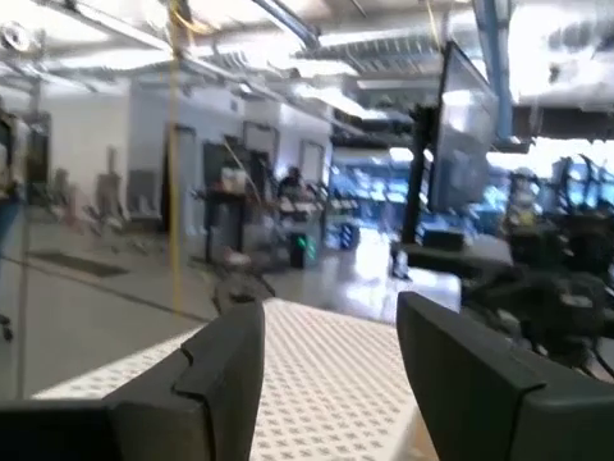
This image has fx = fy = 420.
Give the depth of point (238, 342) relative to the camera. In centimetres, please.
Somewhere near 7.7 centimetres.
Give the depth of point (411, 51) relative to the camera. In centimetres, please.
Somewhere near 403.9 centimetres.
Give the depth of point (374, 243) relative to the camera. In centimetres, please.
Somewhere near 498.8 centimetres.
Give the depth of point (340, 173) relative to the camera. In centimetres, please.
Somewhere near 494.7 centimetres.
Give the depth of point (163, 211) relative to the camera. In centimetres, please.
Somewhere near 493.4 centimetres.
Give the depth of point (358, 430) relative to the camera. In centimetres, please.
Somewhere near 25.2 centimetres.
